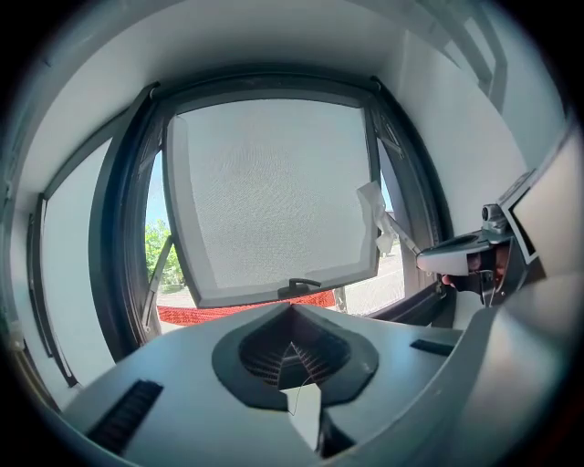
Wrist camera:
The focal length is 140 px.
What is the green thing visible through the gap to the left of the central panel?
It is leafy foliage growing outside.
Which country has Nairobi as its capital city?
Nairobi is the capital of Kenya.
I want to know how far the point at (274, 191) is from the camera. In m, please.
0.460
How far off is the spot at (262, 222) from whoever took this picture (m)?
0.472
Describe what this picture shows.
A fisheye view from inside a pale-walled space looks toward a dark-framed opening with a large whitish panel in it, with greenery and something red visible outside in daylight.
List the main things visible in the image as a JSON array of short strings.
["large whitish panel", "dark frame", "pale walls", "green foliage outside", "red material outside", "dark angular recess", "grey and black device"]
Need the closer of the spot at (208, 239) and the spot at (346, 274) to the camera.
spot at (208, 239)
